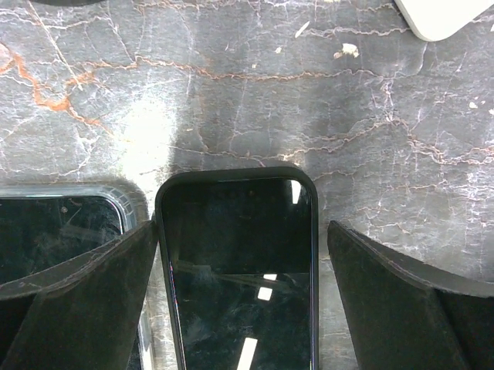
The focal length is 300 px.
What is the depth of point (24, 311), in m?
0.060
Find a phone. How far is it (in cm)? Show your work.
Position in the image: (237, 229)
Opposite edges: (164, 268), (317, 268)
Size in the image = 317 - 164 = 153 px
Actual size ≈ 7.8 cm
Distance = focal length · actual size / size in the image = 300 · 7.8 / 153 = 15.3 cm
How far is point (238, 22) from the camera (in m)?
0.130
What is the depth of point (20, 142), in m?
0.142
